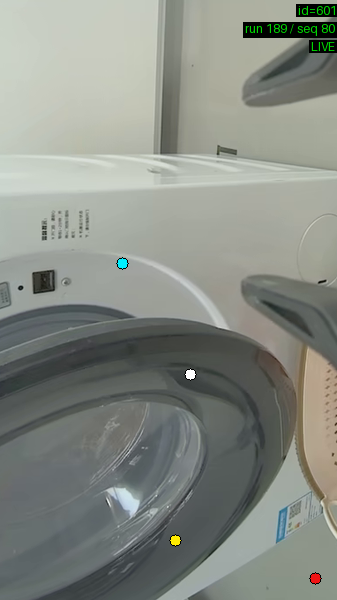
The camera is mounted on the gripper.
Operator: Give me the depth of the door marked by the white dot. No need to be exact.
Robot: roughly 0.37m
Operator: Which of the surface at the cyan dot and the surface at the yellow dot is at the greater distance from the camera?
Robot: the surface at the yellow dot
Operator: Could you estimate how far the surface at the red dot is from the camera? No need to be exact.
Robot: roughly 0.91m
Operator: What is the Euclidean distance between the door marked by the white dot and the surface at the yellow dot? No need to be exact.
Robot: roughly 0.30m
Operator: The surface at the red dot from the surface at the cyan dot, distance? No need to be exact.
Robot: roughly 0.78m
